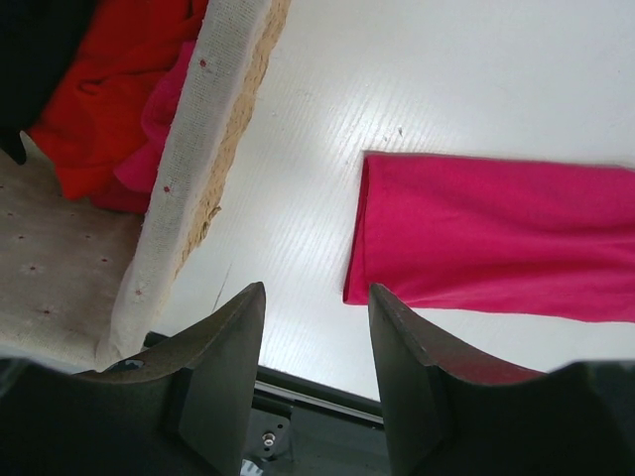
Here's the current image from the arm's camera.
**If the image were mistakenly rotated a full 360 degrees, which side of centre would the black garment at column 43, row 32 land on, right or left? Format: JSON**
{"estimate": "left"}

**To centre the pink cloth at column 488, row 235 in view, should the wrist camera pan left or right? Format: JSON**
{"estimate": "right"}

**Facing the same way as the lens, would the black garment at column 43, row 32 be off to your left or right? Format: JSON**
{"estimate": "left"}

